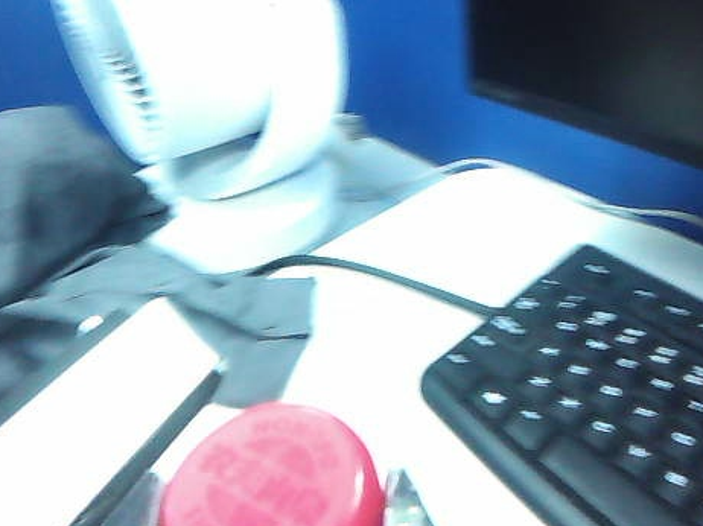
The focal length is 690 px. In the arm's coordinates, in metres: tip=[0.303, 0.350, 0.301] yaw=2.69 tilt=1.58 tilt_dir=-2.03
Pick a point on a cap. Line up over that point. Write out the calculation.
Cap: at (273, 511)
Where the gripper would land: (274, 484)
Offset right in the image: about 0.002 m
Offset up in the image: about -0.009 m
Image right, in the arm's axes = (cos(yaw), sin(yaw)) = (cos(2.69), sin(2.69)) = (-0.900, 0.436)
Image up, in the arm's axes = (-sin(yaw), cos(yaw)) = (-0.436, -0.900)
Move = offset right * image right + offset up * image up = 0.002 * (-0.900, 0.436) + (-0.009) * (-0.436, -0.900) = (0.002, 0.009) m
New position = tip + move = (0.303, 0.350) + (0.002, 0.009) = (0.305, 0.359) m
Distance to move = sqrt(0.002^2 + 0.009^2) = 0.009 m
Lined up before moving (within 0.02 m)? 0.009 < 0.02, so yes
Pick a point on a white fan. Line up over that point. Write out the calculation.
White fan: at (210, 52)
Where the gripper would land: (274, 484)
Offset right in the image: about -0.091 m
Offset up in the image: about 0.392 m
Image right, in the arm's axes = (cos(yaw), sin(yaw)) = (cos(2.69), sin(2.69)) = (-0.900, 0.436)
Image up, in the arm's axes = (-sin(yaw), cos(yaw)) = (-0.436, -0.900)
Move = offset right * image right + offset up * image up = -0.091 * (-0.900, 0.436) + 0.392 * (-0.436, -0.900) = (-0.089, -0.392) m
New position = tip + move = (0.303, 0.350) + (-0.089, -0.392) = (0.214, -0.042) m
Distance to move = sqrt((-0.089)^2 + (-0.392)^2) = 0.402 m
Lined up before moving (within 0.02 m)? 0.402 >= 0.02, so no
